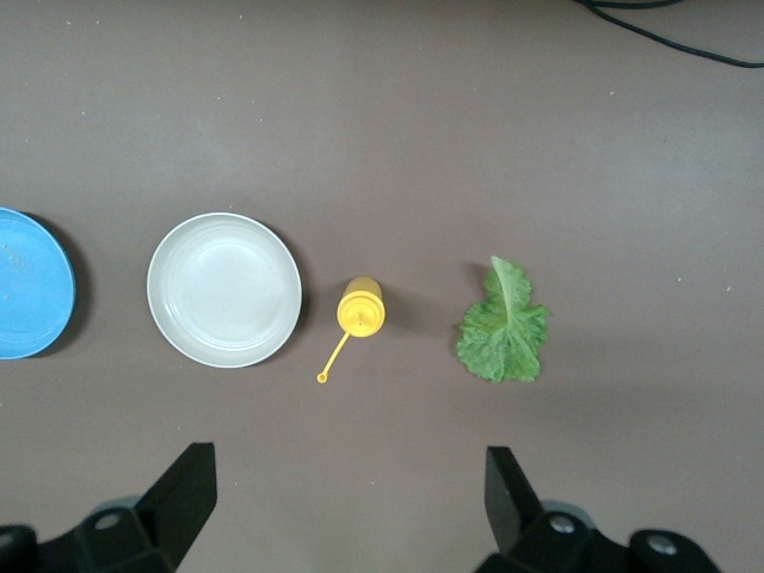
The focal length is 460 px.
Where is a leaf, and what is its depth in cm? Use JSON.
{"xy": [499, 343], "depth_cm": 58.6}
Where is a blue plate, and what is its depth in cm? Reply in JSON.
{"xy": [36, 269], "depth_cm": 59.9}
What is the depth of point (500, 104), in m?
0.565
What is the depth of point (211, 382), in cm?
62.6
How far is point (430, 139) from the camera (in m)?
0.574
